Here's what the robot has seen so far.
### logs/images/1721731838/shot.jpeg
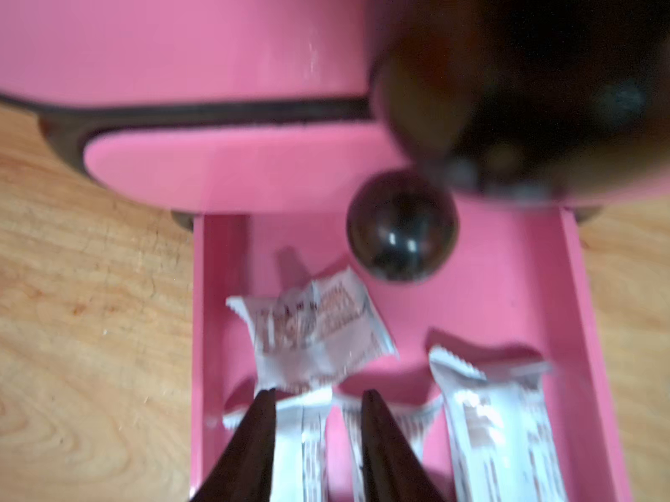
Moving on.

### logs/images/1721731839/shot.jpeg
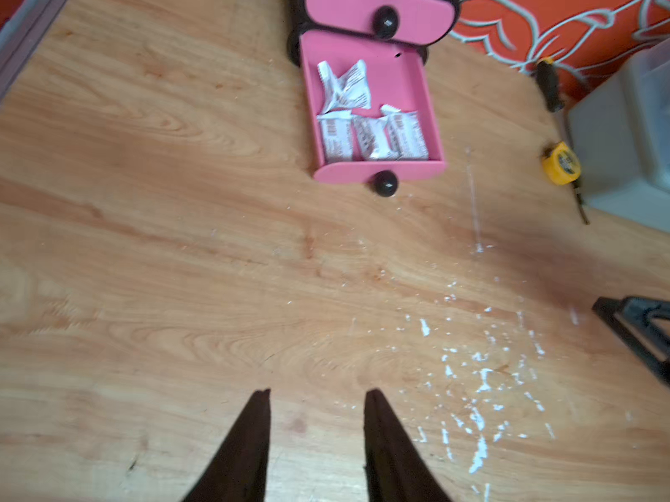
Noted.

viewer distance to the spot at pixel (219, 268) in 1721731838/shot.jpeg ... 149 mm
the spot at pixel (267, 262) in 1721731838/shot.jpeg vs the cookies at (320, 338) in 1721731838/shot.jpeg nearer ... the cookies at (320, 338) in 1721731838/shot.jpeg
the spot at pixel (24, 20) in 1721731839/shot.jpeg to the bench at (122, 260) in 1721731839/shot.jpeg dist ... 271 mm
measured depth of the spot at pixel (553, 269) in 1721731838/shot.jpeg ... 142 mm
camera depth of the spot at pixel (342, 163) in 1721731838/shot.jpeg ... 78 mm
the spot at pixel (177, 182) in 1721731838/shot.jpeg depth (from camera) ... 85 mm
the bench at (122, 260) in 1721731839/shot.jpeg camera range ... 249 mm
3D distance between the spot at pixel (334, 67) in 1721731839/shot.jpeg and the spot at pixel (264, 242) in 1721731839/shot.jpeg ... 245 mm
